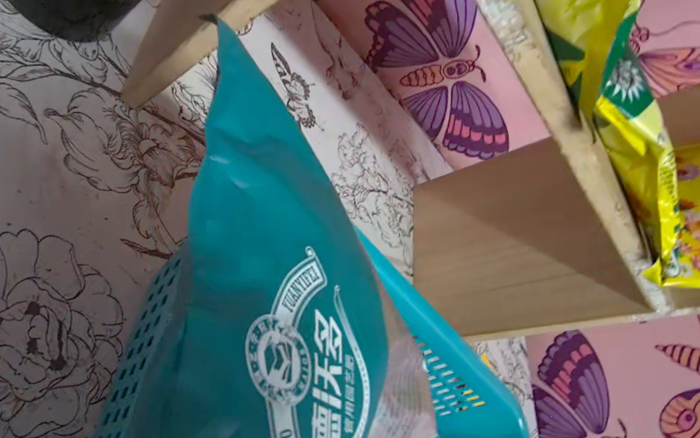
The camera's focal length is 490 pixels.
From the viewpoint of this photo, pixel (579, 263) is 18.9 in away.
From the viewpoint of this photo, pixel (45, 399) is 8.2 in away.
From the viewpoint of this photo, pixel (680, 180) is 16.7 in away.
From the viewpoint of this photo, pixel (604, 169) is 12.5 in away.
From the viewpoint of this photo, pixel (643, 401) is 31.2 in away.
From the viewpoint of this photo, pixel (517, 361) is 31.2 in away.
